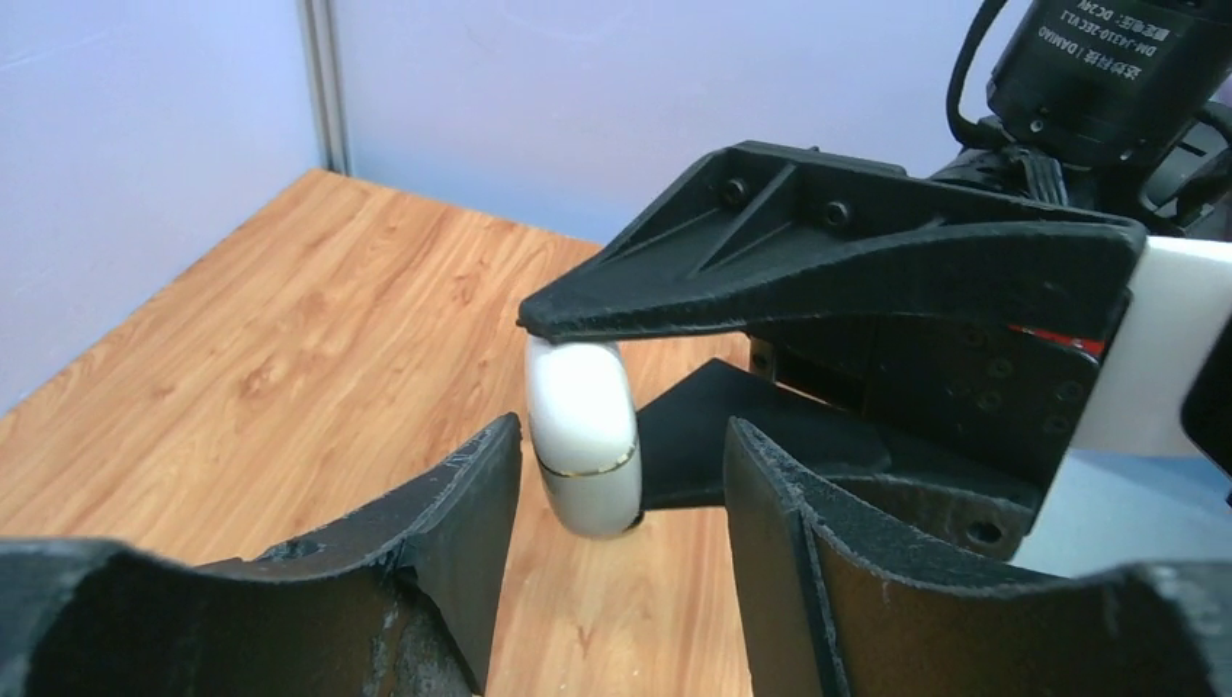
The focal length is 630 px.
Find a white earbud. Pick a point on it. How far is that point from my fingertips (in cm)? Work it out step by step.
Where the fingertips would meet: at (621, 428), depth ~ 14.9 cm
White earbud: at (583, 417), depth ~ 12.5 cm
Ahead = object depth - fingertip depth = 12.5 - 14.9 = -2.4 cm
Right of the fingertips ~ -0.7 cm
Down from the fingertips ~ -0.5 cm
Distance = sqrt(ahead**2 + right**2 + down**2) = sqrt((-2.4)**2 + (-0.7)**2 + (-0.5)**2) = 2.5 cm
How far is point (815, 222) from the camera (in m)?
0.161
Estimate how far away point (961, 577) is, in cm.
6.4
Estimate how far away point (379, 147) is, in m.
0.858
